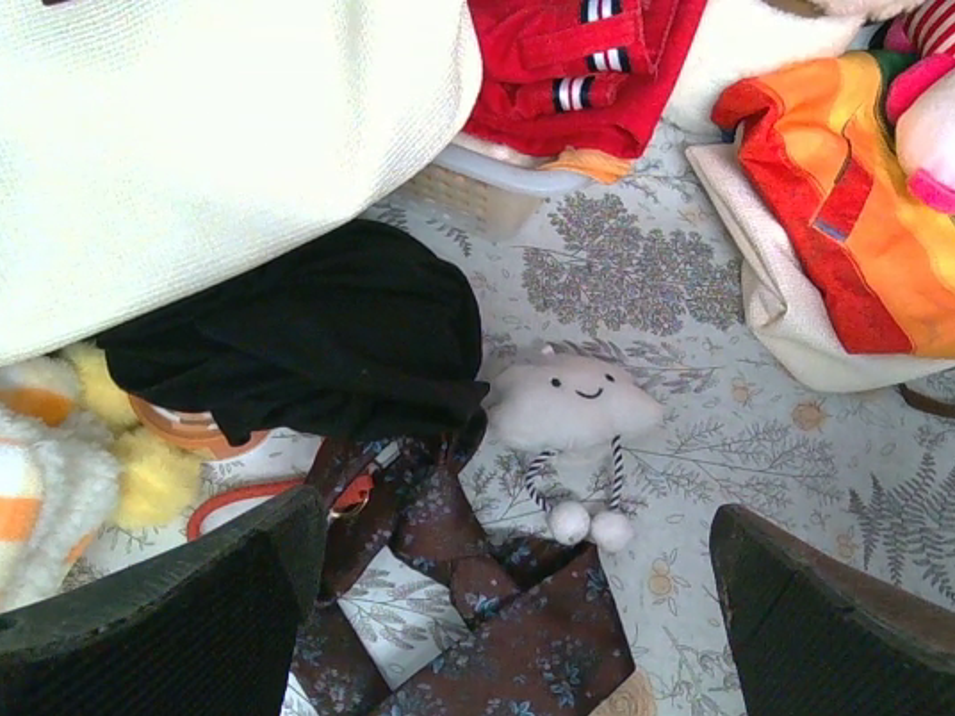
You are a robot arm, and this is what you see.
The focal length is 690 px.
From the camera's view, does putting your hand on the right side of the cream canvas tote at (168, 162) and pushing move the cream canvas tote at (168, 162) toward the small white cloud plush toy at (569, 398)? no
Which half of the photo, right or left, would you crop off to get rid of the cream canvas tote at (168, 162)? left
